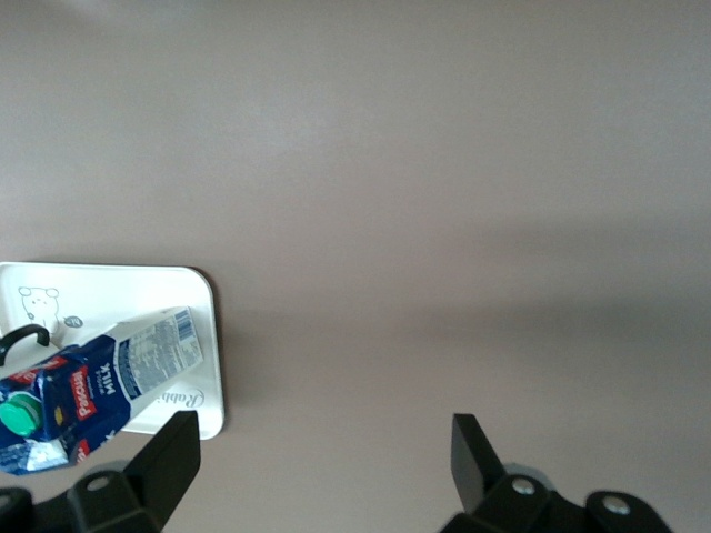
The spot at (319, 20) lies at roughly 40.4 centimeters from the camera.
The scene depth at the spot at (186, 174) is 46.6 centimeters.
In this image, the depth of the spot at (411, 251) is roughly 43.8 centimeters.
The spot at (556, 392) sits 44.2 centimeters from the camera.
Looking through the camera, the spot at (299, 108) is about 42.6 centimeters away.
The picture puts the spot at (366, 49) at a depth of 40.2 centimeters.
